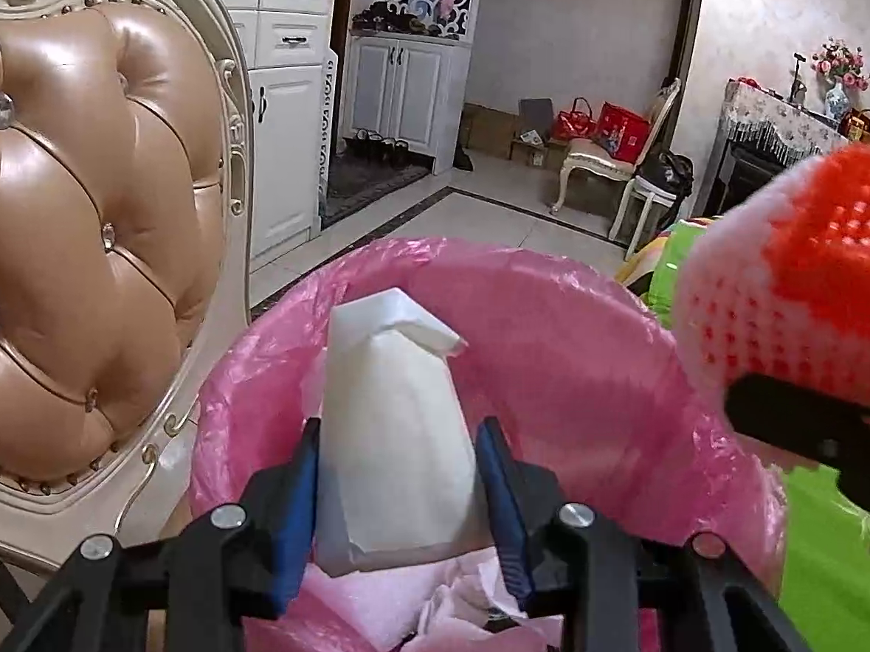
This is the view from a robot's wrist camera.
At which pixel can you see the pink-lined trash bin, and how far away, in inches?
(x=590, y=336), 9.7in
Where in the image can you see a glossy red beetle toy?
glossy red beetle toy not found
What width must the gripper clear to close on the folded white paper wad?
1.4in
